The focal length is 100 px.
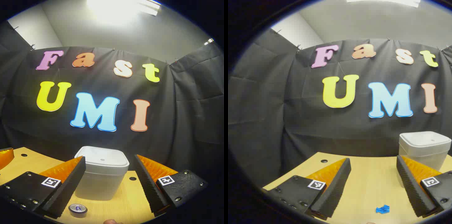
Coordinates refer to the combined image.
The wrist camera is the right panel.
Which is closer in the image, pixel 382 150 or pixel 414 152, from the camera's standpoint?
pixel 414 152

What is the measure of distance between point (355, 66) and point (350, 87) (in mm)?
282

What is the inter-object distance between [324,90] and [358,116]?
1.504ft

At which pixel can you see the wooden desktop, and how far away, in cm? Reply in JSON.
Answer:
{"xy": [371, 177], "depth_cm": 48.8}

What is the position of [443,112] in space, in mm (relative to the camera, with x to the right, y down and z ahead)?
(1062, -9, 608)

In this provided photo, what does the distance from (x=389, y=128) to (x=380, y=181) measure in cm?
51.4

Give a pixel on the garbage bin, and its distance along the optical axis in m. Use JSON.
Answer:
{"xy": [424, 149], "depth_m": 0.256}

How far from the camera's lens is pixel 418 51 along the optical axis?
749 millimetres

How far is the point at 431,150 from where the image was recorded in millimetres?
244

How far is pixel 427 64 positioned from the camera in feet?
2.288

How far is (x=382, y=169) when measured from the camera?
552 mm

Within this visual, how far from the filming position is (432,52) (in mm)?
673

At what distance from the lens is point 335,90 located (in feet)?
3.166

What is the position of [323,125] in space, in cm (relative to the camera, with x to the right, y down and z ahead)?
(-16.8, 14.3, 96.6)

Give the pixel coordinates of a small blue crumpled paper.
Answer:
(382, 209)

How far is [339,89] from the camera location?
955 mm

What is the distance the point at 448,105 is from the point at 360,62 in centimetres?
115.5

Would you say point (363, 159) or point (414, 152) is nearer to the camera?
point (414, 152)

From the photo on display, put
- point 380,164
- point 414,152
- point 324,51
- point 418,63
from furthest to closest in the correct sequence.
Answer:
1. point 324,51
2. point 418,63
3. point 380,164
4. point 414,152

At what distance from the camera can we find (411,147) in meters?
0.292
